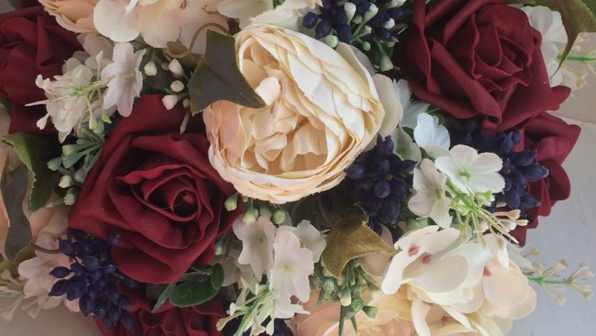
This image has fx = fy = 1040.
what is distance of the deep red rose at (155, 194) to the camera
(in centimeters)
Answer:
Looks like 45 cm.
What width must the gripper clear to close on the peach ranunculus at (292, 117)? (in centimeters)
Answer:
It measures about 7 cm.
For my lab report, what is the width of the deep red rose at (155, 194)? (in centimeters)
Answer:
About 8 cm, judging by the image.
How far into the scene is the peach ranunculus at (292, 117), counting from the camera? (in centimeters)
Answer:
The peach ranunculus at (292, 117) sits about 43 cm away.
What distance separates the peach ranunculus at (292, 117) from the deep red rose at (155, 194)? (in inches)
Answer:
Close to 3 in.
